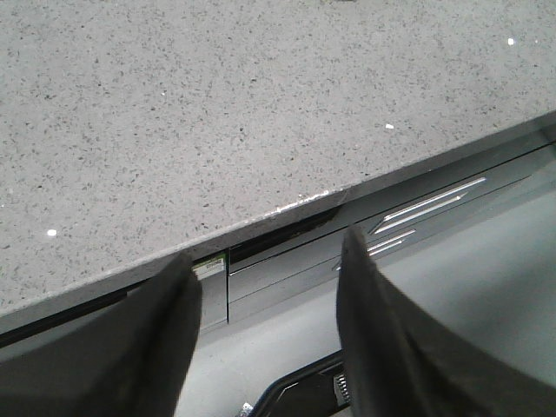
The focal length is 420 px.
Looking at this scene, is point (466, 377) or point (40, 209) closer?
point (466, 377)

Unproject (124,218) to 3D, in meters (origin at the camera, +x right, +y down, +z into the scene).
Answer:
(-0.093, 0.018, 0.257)

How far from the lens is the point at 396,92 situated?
1.034 feet

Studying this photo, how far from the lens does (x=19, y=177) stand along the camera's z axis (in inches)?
10.25

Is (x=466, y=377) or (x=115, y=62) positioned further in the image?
(x=115, y=62)

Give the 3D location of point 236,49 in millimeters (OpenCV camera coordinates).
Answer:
(-31, -103, 315)

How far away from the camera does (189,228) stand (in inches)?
10.20

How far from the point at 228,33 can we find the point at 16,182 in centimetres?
17.6

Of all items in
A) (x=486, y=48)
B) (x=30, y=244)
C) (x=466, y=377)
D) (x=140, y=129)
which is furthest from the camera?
(x=486, y=48)

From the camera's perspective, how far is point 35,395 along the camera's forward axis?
59mm

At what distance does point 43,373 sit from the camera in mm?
65

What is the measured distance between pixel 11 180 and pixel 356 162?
0.709ft

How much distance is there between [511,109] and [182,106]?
0.241m

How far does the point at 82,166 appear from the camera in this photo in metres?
0.267

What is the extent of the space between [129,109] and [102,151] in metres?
0.035

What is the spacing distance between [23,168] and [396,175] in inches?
9.50

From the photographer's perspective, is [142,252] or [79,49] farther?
[79,49]

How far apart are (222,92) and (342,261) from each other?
7.98 inches

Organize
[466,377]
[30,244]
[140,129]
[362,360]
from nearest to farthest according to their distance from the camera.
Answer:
[466,377] < [362,360] < [30,244] < [140,129]

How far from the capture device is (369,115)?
305 mm

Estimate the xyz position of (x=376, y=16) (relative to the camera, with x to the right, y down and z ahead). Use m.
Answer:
(0.078, -0.138, 0.343)

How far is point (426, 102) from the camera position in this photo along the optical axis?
1.031 feet

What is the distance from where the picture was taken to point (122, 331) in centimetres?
7.9
